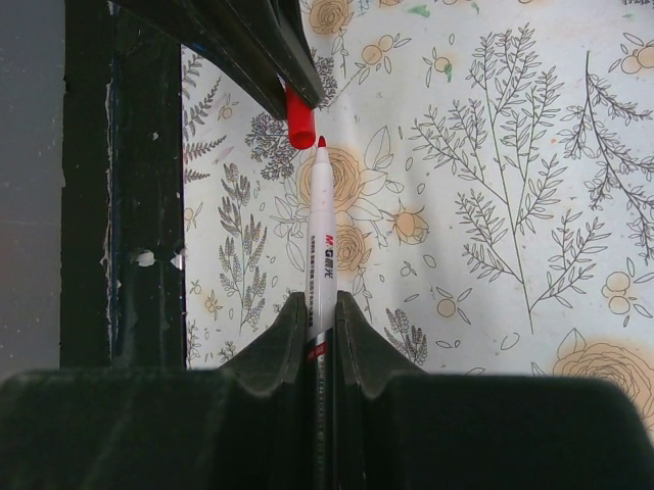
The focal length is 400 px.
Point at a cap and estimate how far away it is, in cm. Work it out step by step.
Pixel: (298, 120)
Opposite edges: (299, 95), (302, 149)
Size in the image = √((302 − 299)² + (149 − 95)²) = 54 px
Real size ≈ 2.2 cm
Depth = focal length × real size ÷ size in the image = 400 × 2.2 ÷ 54 = 16.3 cm
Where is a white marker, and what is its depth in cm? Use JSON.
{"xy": [323, 240], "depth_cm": 12.6}
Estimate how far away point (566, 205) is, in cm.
19.1
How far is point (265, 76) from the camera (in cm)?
15.5
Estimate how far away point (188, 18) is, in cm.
12.4
